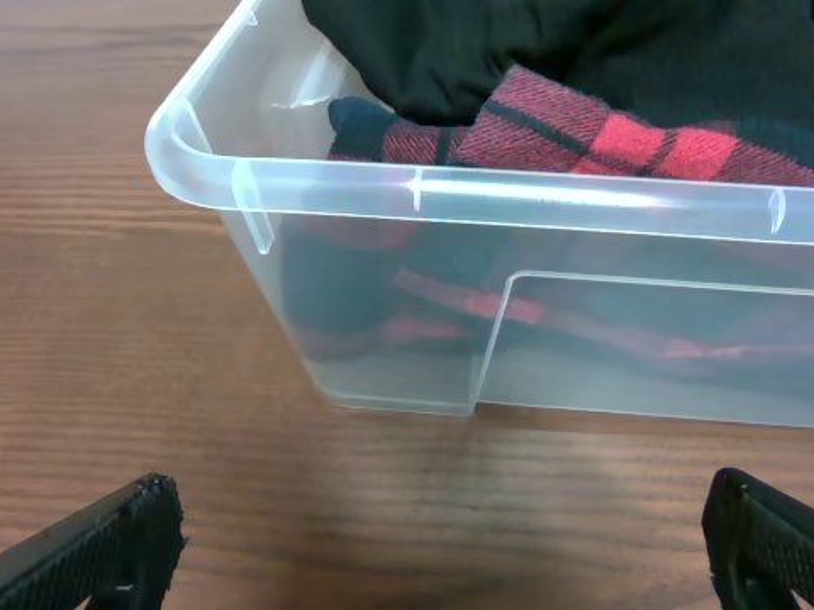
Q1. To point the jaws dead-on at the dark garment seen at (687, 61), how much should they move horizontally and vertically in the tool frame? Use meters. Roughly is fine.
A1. Right 0.08 m, then up 0.07 m.

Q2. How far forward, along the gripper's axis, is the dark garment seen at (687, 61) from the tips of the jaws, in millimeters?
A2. About 106 mm.

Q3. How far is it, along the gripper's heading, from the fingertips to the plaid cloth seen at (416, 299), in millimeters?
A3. About 83 mm.

